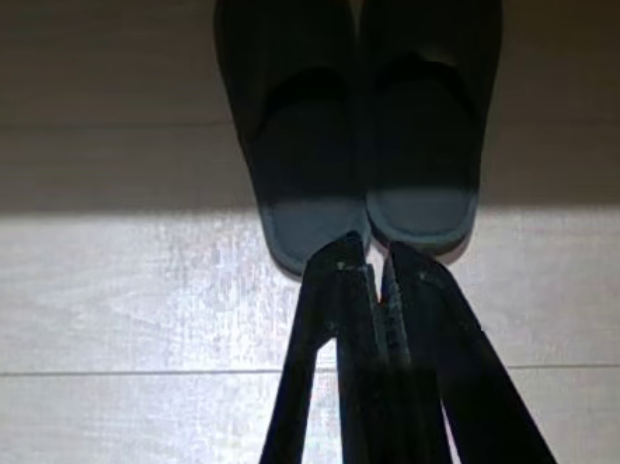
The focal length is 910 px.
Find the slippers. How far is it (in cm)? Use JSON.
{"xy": [359, 94], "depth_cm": 68.6}
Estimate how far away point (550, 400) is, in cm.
64.4
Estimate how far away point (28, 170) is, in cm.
69.2
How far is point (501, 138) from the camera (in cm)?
70.1
